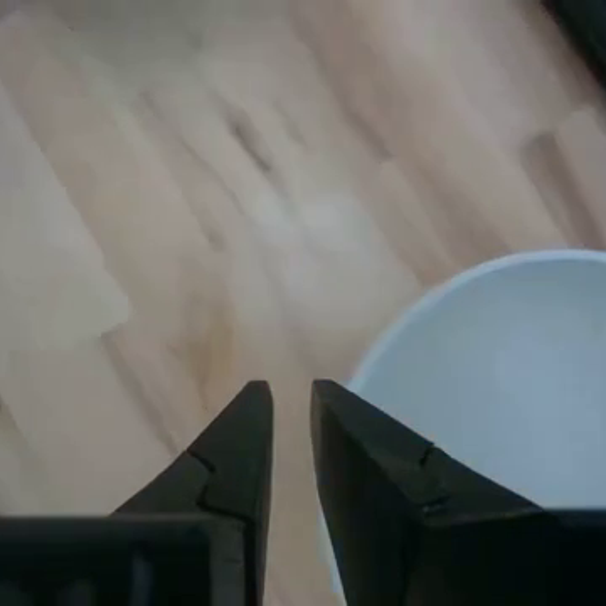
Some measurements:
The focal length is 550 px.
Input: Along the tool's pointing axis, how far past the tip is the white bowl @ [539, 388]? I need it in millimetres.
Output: about 84 millimetres
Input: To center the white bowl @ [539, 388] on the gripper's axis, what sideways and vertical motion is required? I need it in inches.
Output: 4.0 inches to the right; 1.8 inches down
